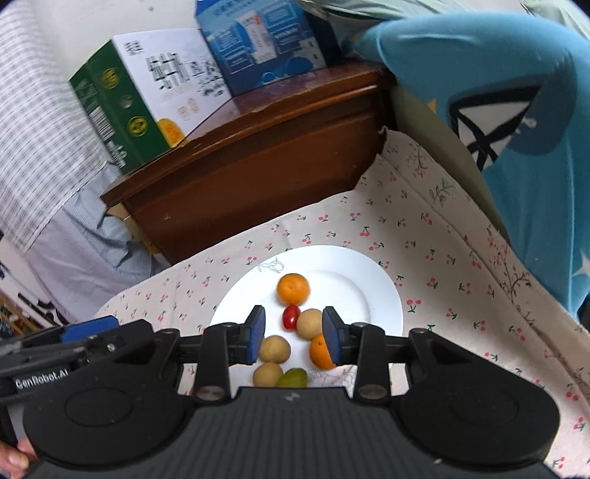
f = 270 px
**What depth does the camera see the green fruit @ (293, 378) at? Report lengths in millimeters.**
About 209 millimeters.

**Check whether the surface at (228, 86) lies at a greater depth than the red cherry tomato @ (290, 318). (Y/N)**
Y

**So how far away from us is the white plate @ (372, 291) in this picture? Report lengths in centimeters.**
Estimated at 25.8 centimeters.

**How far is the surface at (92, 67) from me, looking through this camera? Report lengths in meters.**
0.243 meters or so.

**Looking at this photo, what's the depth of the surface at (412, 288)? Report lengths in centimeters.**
Around 25.5 centimeters.

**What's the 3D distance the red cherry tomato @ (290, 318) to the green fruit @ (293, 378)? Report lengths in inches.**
About 2.6 inches apart.

